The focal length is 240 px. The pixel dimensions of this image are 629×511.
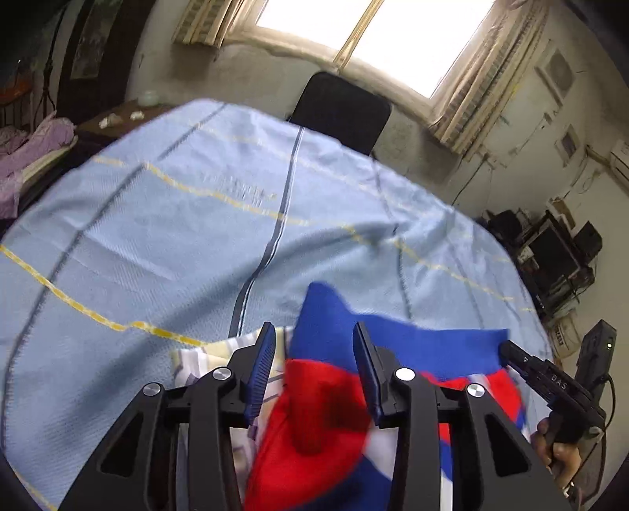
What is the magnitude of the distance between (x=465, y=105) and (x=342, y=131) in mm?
623

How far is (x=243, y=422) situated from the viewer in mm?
64

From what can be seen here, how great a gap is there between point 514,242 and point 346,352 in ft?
5.060

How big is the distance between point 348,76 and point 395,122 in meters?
0.344

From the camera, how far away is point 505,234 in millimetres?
1120

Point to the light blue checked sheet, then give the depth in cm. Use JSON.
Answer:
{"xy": [158, 244], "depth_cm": 16.0}

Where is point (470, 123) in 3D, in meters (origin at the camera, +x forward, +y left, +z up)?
(0.817, -0.732, 0.681)

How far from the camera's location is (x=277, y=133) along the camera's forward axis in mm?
373

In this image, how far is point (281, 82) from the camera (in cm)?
89.8

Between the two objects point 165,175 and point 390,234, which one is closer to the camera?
point 165,175

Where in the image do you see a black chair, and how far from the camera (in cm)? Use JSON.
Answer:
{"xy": [342, 109], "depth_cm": 95.8}

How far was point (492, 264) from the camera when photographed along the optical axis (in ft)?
1.543

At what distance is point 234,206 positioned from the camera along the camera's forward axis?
22.4cm

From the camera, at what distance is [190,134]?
27.1 cm

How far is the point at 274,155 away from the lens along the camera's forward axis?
0.324m

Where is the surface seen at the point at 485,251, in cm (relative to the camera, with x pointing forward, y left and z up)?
(49.5, -42.4, 4.1)

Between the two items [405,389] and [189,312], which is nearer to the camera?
[405,389]

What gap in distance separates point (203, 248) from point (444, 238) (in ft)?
1.326

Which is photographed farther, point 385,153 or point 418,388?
point 385,153
